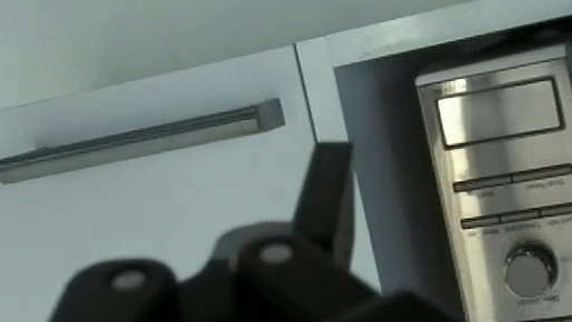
(1) What is the true 3D distance from point 512,78 to point 381,183? A rough figure will do.
Solution: 10 centimetres.
(2) Give a pixel on a button panel, and its distance along the optical axis in centimeters.
Solution: 521,205, 44 centimetres
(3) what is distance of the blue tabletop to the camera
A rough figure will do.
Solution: The camera can't see the blue tabletop from here.
(4) How far back from the lens is point 174,126? A rough figure will do.
Solution: 48 centimetres.
